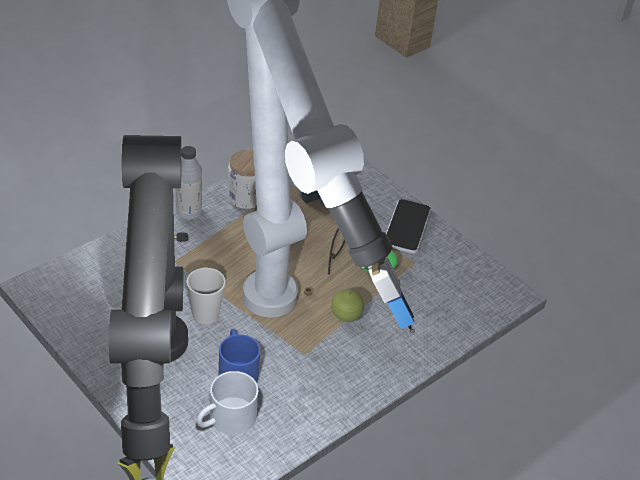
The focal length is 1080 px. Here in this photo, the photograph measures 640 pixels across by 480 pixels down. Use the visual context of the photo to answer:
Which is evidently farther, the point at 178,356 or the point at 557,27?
the point at 557,27

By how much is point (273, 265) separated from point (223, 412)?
1.061ft

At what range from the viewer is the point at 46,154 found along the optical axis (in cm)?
372.6

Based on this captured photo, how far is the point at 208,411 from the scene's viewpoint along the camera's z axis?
74.80 inches

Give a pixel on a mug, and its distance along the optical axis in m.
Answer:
(239, 354), 2.048 m

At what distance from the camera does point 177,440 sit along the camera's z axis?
1924 millimetres

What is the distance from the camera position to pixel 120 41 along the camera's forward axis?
426.4cm

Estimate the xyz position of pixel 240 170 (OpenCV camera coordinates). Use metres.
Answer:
(-0.171, -0.149, 2.313)

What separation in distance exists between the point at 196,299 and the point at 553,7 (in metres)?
3.152

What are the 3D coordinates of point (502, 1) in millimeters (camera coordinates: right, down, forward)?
(801, -1047, 4731)

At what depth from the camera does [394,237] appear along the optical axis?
92.38 inches

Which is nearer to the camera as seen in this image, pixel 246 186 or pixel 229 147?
pixel 246 186

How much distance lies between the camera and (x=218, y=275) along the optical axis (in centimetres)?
210.8

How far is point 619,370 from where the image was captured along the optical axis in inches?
126.74

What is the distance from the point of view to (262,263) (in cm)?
209.0

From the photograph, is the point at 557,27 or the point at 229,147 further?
the point at 557,27

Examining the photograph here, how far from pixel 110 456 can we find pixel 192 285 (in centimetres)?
93.5

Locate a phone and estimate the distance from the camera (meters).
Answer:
[408,225], 2.379 meters

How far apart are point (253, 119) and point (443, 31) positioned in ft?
9.062
